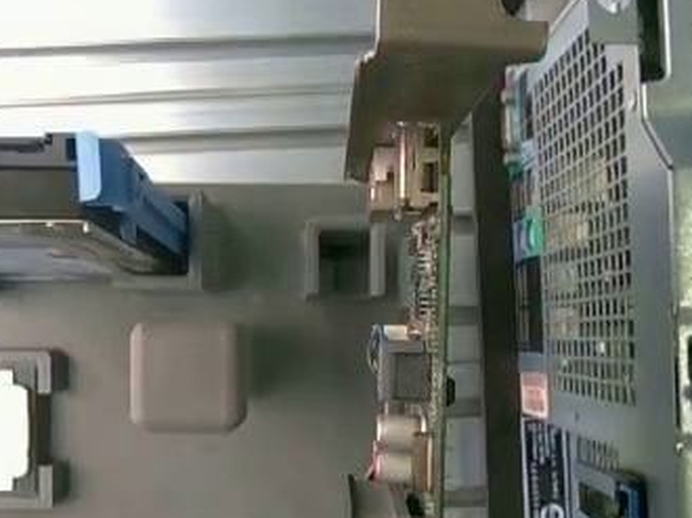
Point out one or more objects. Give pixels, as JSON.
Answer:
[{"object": "metal bracket", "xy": [439, 30]}]

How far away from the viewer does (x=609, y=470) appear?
0.241 meters

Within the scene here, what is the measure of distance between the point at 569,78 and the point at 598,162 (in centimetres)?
4.1

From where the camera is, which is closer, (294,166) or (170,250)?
(170,250)

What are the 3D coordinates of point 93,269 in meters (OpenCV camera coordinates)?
(-0.093, 0.004, 0.306)

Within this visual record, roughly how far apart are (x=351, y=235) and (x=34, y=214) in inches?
5.63

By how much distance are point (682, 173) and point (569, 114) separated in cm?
8.2

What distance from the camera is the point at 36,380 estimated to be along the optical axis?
338 mm

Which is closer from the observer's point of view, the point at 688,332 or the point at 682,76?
the point at 688,332

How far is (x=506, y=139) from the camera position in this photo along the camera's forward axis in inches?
13.47

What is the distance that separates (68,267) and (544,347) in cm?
17.7

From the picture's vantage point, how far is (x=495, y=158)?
351 mm

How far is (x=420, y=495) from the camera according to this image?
0.139m

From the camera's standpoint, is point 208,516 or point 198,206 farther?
point 208,516

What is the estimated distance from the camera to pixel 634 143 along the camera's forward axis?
0.218 m

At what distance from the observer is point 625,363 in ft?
0.744

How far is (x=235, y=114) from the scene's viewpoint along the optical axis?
36.8 cm

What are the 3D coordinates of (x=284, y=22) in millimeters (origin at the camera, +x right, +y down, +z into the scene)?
(-27, -101, 373)
